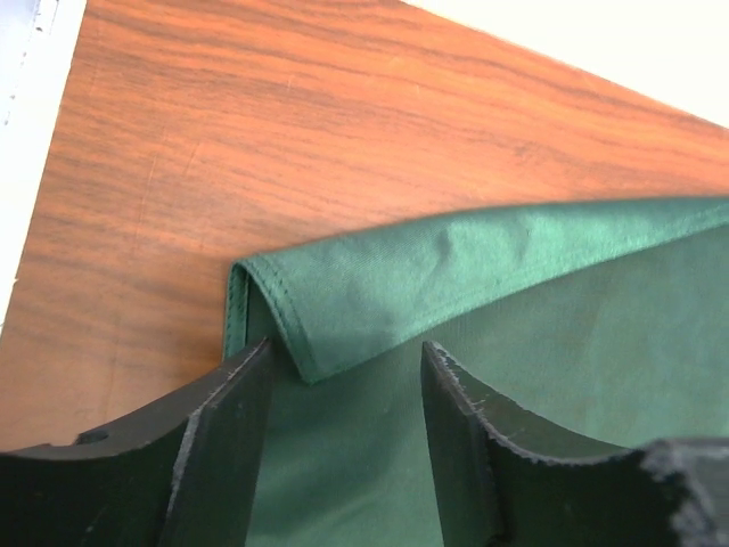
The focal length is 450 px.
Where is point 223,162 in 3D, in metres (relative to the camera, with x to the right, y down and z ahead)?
(-0.051, -0.040, 0.153)

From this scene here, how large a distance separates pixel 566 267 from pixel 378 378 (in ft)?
0.305

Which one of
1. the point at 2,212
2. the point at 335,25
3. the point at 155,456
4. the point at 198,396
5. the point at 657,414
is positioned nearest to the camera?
the point at 155,456

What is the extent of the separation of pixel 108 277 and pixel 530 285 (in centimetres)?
15.7

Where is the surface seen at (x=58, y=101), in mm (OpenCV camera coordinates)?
(-101, -56, 141)

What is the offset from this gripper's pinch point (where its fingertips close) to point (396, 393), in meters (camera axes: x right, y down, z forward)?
(0.018, 0.019, 0.019)

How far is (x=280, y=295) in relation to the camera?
0.141 m

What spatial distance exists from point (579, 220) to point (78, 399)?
198 mm

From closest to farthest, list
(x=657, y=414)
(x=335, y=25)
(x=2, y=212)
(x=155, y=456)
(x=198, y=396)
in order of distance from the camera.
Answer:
(x=155, y=456), (x=198, y=396), (x=2, y=212), (x=335, y=25), (x=657, y=414)

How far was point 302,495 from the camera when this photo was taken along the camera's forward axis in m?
0.157

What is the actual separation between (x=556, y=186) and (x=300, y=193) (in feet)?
0.359

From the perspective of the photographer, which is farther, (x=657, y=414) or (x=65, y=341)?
(x=657, y=414)

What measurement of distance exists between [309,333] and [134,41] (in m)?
0.113

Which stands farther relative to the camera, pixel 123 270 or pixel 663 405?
pixel 663 405

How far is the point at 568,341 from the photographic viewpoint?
189 mm

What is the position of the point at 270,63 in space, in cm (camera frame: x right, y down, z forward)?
(-3.6, -7.7, 15.8)

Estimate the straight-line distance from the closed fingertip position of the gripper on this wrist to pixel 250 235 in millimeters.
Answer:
52

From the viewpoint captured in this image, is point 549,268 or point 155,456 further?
point 549,268

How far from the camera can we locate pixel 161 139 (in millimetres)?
148

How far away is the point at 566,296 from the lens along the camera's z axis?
0.190m

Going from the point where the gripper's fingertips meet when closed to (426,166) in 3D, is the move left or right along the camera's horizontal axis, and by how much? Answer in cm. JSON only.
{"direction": "right", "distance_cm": 3.0}

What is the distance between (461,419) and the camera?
0.286 ft

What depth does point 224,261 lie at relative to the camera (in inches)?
6.00

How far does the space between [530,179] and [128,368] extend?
0.168 metres

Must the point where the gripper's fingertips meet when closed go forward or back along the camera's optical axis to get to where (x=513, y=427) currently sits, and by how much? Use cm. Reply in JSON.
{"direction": "back", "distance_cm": 6.9}

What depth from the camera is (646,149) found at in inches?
8.02

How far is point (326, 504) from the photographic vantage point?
0.523 feet
